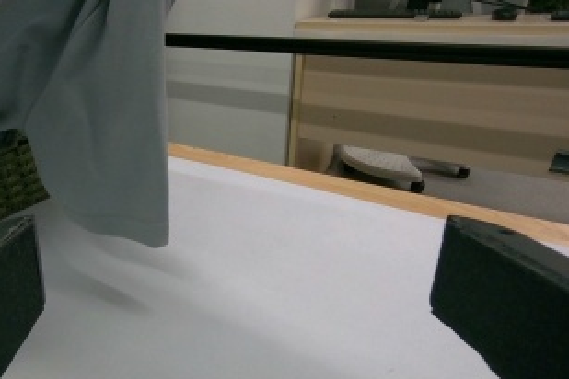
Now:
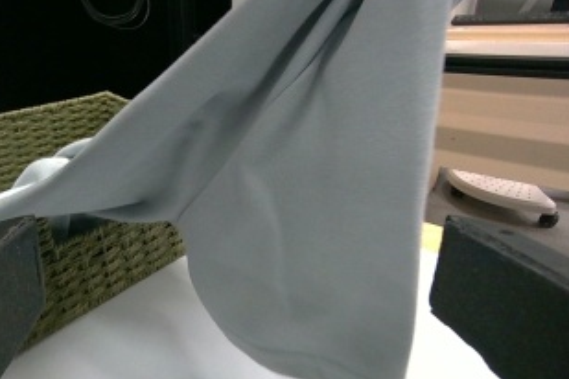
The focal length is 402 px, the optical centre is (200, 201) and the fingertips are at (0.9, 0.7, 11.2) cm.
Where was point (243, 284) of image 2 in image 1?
[72, 164]
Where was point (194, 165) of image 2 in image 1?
[29, 79]
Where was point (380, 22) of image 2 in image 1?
out of view
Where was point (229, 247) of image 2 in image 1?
[59, 137]
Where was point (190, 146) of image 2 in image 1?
[23, 63]
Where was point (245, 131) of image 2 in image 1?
[61, 54]
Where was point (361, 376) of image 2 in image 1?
[144, 221]
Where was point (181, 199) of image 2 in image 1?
[23, 107]
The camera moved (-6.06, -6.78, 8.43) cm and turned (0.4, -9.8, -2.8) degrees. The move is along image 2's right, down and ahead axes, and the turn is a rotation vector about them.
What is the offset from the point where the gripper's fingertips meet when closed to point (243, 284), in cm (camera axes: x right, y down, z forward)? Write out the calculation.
In image 1: (72, 164)
Lens distortion: small
Corrected for the turn = (72, 164) rotated by (-0.4, 9.8, 2.8) degrees = (146, 164)
Parallax in y = 164 - 284 = -120 px
Pixels from centre = 164 - 201 = -37 px
Depth = (focal length * move down - pixels from centre * move ahead) / parallax = (402 * (-6.78) - (-37) * 8.43) / (-120) = (-2725.56 - (-311.91)) / (-120) = -2413.65 / (-120) = 20.1 cm
Right of the camera = (x - centre x) * depth / focal length = (243 - 200) * 20.1 / 402 = 2.2 cm
Down from the camera = (y - centre y) * depth / focal length = (284 - 201) * 20.1 / 402 = 4.2 cm
From the fingertips = (right, down, depth) - fingertips = (2.2, 4.2, 20.1) - (0.9, 0.7, 11.2) = (1.3, 3.5, 8.9) cm
Would the fingertips close on that exact spot? no
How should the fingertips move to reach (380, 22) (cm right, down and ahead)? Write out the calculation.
In image 1: out of view, so can't triangulate
Estimated depth ≈ 13.2 cm
Right of the camera = (x - centre x) * depth / focal length = (380 - 200) * 13.2 / 402 = 5.9 cm
Down from the camera = (y - centre y) * depth / focal length = (22 - 201) * 13.2 / 402 = -5.9 cm
From the fingertips = (right, down, depth) - fingertips = (5.9, -5.9, 13.2) - (0.9, 0.7, 11.2) = (5.0, -6.6, 2.0) cm
Would the fingertips close on that exact spot? no
